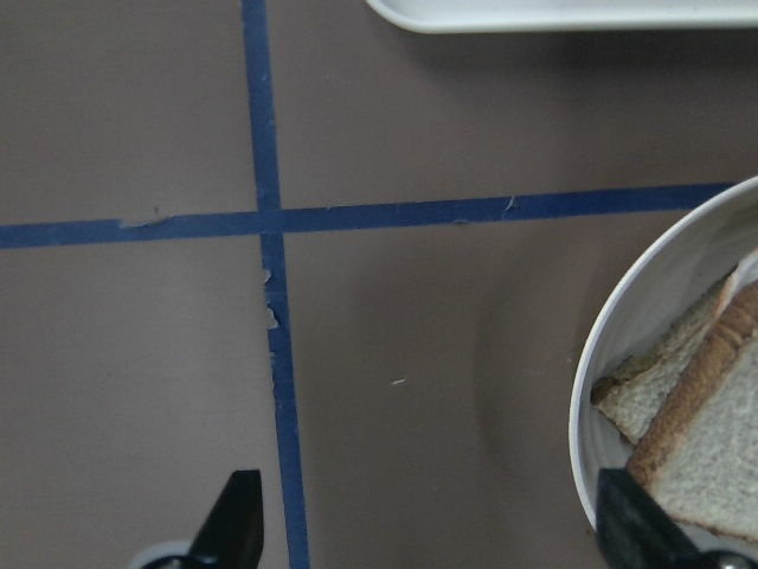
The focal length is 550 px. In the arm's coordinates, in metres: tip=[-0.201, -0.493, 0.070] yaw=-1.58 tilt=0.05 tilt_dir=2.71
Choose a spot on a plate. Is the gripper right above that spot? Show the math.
Plate: pixel (717, 234)
Where the gripper would land: (415, 385)
Gap right in the image ≈ 0.116 m
Gap up in the image ≈ 0.066 m
Image right, in the arm's axes = (cos(yaw), sin(yaw)) = (cos(-1.58), sin(-1.58)) = (-0.009, -1.000)
Image up, in the arm's axes = (-sin(yaw), cos(yaw)) = (1.000, -0.009)
Move = gap right × image right + gap up × image up = 0.116 × (-0.009, -1.000) + 0.066 × (1.000, -0.009) = (0.065, -0.117) m
New position = tip + move = (-0.201, -0.493) + (0.065, -0.117) = (-0.136, -0.610) m
Distance to move = √(0.065² + (-0.117)²) = 0.134 m
Lined up (within 0.02 m)? 0.134 ≥ 0.02, so no
